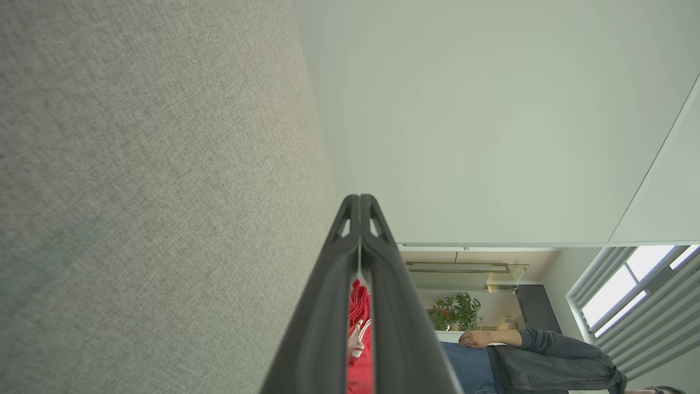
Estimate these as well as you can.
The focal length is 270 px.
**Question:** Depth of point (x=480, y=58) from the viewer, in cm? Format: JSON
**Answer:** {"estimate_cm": 50.7}

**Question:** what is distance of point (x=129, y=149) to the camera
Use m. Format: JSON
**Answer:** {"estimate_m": 0.121}

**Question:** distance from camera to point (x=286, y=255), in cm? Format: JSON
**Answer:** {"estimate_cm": 26.5}

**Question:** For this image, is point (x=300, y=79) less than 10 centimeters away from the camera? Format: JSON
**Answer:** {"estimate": false}

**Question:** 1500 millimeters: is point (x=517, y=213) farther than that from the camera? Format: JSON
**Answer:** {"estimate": false}

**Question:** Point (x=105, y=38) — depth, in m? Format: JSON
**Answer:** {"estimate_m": 0.109}

